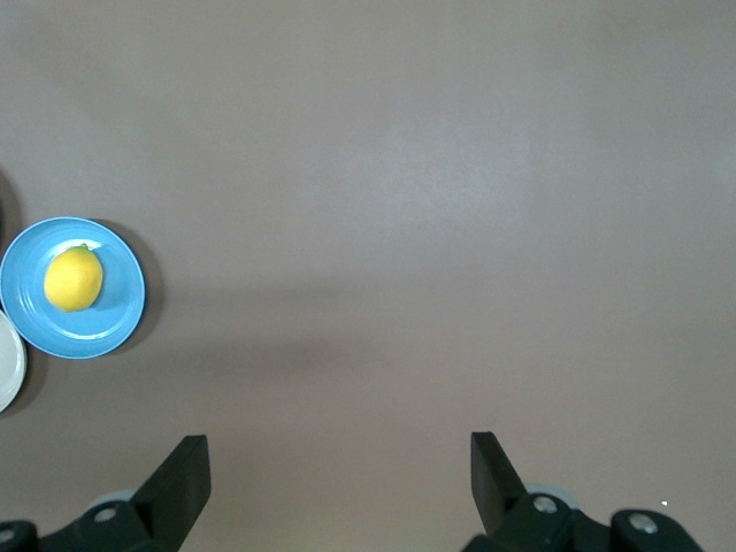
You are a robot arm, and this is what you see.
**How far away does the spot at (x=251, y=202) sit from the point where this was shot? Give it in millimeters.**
~618 millimeters

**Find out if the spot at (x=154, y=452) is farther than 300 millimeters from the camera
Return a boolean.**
true

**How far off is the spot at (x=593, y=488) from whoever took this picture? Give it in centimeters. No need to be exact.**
~67 centimeters

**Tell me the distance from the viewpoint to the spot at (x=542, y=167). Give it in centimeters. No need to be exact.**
~61 centimeters

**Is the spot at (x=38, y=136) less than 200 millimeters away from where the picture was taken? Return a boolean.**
false

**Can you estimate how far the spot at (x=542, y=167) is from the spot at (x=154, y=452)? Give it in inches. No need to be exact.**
~28 inches

